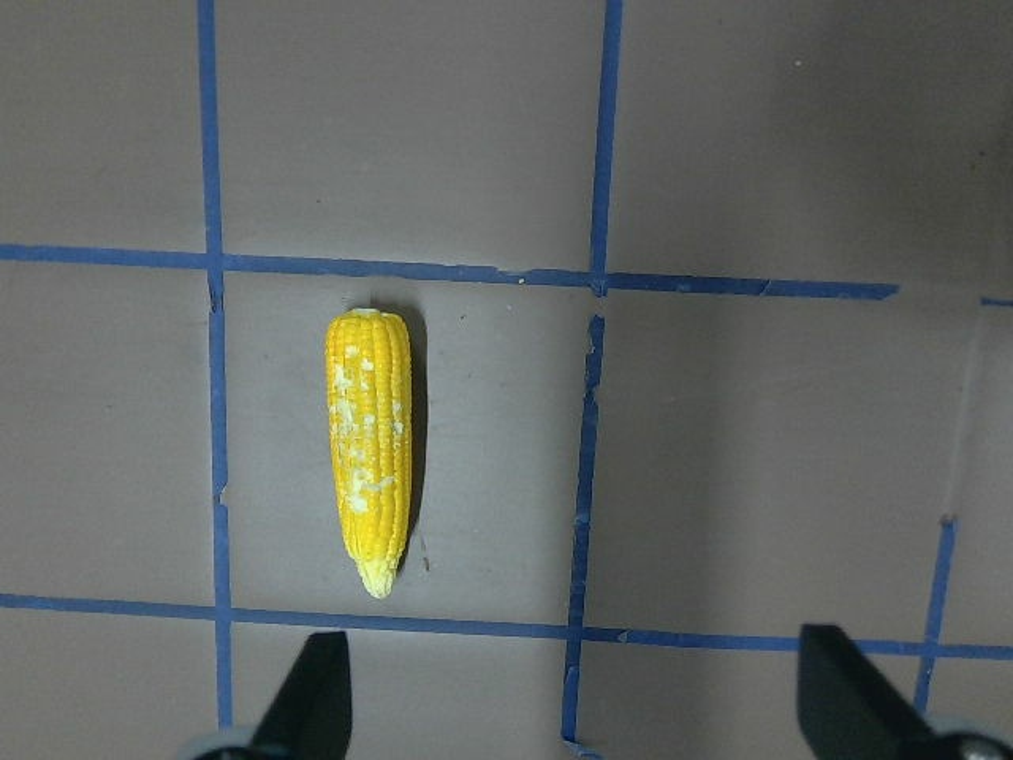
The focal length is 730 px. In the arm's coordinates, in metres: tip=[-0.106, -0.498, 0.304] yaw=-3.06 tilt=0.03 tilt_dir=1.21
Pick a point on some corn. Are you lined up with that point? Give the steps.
Corn: pixel (368, 357)
Where the gripper would land: (540, 403)
Offset right in the picture ≈ -0.098 m
Offset up in the picture ≈ 0.037 m
Picture right, in the arm's axes = (cos(yaw), sin(yaw)) = (cos(-3.06), sin(-3.06)) = (-0.997, -0.082)
Picture up, in the arm's axes = (-sin(yaw), cos(yaw)) = (0.082, -0.997)
Move = offset right · picture right + offset up · picture up = -0.098 · (-0.997, -0.082) + 0.037 · (0.082, -0.997) = (0.101, -0.029) m
New position = tip + move = (-0.106, -0.498) + (0.101, -0.029) = (-0.005, -0.527) m
Length of the move = √(0.101² + (-0.029)²) = 0.105 m
Lined up (within 0.02 m)? 0.105 ≥ 0.02, so no
